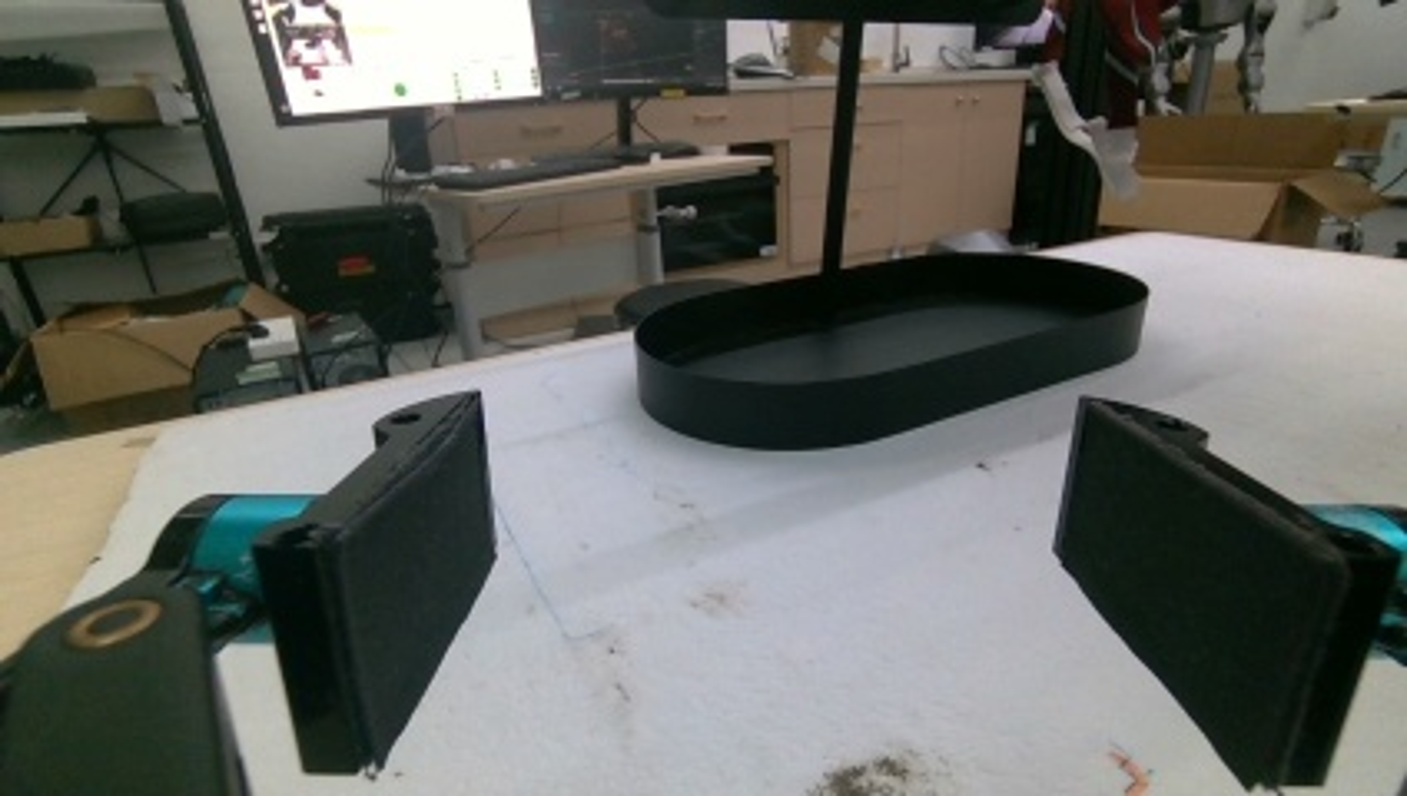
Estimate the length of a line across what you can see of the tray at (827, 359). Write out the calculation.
Physical size ≈ 26.7 cm
Edges: (638, 393), (1142, 305)
Size in pixels = sqrt((1142 - 638)^2 + (393 - 305)^2) = 512 px
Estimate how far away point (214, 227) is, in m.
2.514
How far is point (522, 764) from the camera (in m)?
0.165
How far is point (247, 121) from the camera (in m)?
2.607
